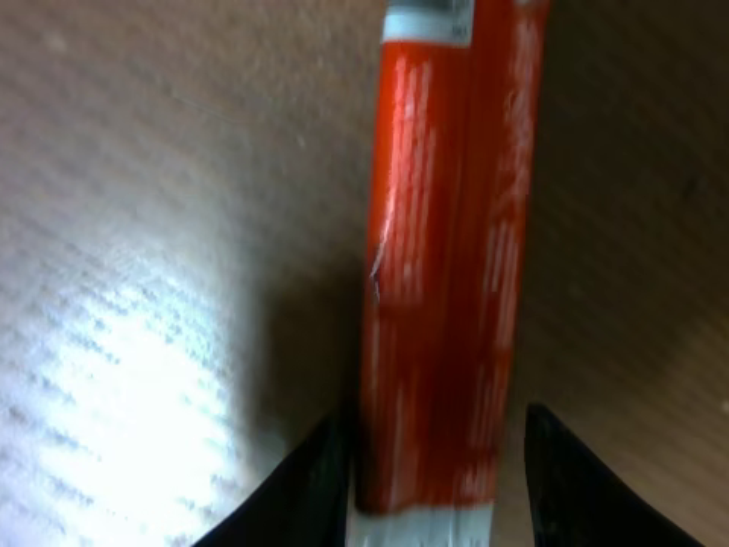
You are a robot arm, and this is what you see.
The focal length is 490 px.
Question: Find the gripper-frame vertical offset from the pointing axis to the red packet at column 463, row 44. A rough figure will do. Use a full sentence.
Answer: In the gripper frame, the vertical correction needed to align with the red packet at column 463, row 44 is 3 inches up.

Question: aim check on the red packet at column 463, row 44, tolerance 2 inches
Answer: Nope.

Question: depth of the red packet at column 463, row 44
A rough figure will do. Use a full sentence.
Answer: The distance between the lens and the red packet at column 463, row 44 is 3 inches.

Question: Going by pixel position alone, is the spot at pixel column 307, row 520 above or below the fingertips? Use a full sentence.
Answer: The spot at pixel column 307, row 520 appears below the fingertips in the camera image.

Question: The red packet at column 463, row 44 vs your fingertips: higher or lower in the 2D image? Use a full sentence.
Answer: The red packet at column 463, row 44 is higher in the 2D image.

